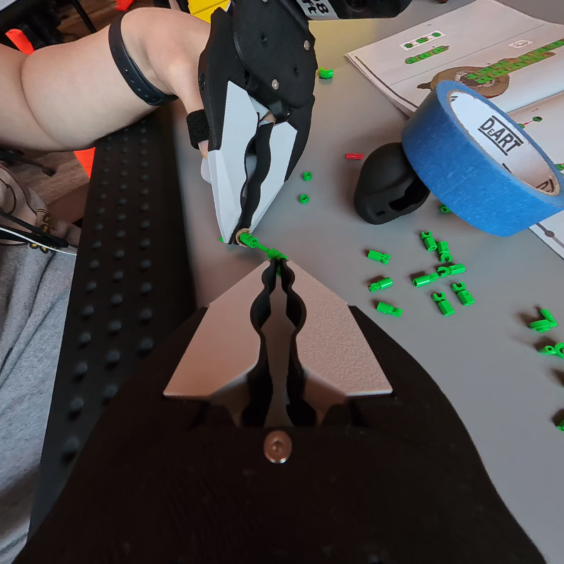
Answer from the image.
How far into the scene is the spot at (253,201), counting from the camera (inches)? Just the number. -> 7.4
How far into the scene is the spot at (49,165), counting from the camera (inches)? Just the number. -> 70.4
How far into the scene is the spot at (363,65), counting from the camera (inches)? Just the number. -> 10.9
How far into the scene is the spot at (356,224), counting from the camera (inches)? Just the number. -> 7.3
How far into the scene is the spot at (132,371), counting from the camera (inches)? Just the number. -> 5.7
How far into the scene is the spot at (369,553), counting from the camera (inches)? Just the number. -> 1.5
